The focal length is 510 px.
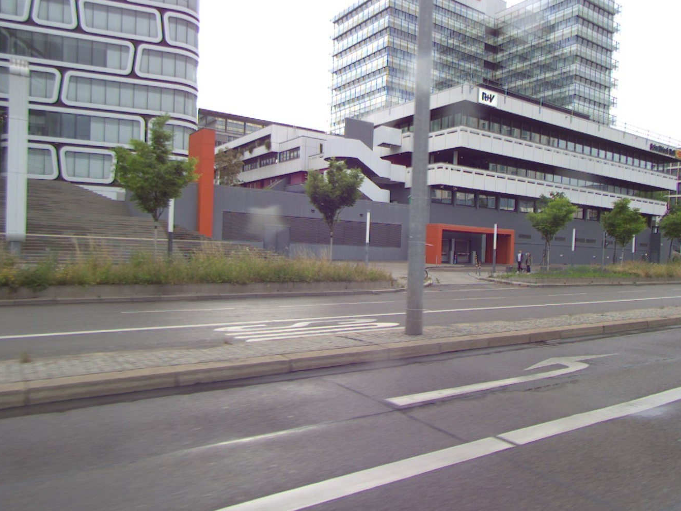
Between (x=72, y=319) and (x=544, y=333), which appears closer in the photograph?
(x=544, y=333)

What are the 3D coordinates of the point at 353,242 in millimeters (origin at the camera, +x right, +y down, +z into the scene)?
(1230, -1178, 47715)

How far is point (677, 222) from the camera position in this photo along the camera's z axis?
4434 cm

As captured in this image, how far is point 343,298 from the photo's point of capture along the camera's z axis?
1651 centimetres

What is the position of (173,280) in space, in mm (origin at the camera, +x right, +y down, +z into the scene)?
(-5761, 827, 17477)

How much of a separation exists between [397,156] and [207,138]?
26.9 m

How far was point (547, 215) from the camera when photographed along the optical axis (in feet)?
111

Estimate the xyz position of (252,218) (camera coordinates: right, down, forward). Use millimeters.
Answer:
(-7293, -2923, 41901)

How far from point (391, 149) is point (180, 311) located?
48.0 meters

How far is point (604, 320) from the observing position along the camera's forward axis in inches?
421

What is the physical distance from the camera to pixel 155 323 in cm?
994

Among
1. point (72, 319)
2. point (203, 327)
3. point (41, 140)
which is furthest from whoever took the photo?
point (41, 140)

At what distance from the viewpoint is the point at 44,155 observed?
49.0 m

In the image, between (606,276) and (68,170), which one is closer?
(606,276)

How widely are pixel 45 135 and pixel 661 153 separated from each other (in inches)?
3163

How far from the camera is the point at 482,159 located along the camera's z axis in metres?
62.5

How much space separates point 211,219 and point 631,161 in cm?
6034

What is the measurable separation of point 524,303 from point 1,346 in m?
13.6

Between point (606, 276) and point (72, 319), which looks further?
point (606, 276)

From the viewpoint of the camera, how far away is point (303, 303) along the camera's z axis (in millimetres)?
15038

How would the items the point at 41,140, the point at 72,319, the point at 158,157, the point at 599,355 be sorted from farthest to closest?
the point at 41,140, the point at 158,157, the point at 72,319, the point at 599,355

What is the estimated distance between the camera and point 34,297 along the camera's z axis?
14.7 metres

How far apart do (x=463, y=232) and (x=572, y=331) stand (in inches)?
1853
